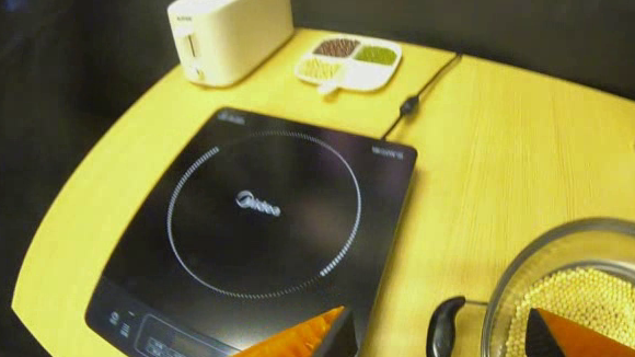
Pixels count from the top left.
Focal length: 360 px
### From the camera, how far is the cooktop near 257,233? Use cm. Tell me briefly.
The cooktop near 257,233 has a depth from the camera of 28.8 cm.

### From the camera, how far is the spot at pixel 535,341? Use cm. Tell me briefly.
The spot at pixel 535,341 has a depth from the camera of 10.8 cm.

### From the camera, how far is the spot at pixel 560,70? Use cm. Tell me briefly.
The spot at pixel 560,70 has a depth from the camera of 45.2 cm.

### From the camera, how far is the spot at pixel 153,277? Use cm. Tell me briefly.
The spot at pixel 153,277 has a depth from the camera of 26.5 cm.

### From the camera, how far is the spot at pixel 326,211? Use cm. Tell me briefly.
The spot at pixel 326,211 has a depth from the camera of 30.0 cm.

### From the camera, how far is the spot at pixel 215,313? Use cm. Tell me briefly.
The spot at pixel 215,313 has a depth from the camera of 24.2 cm.

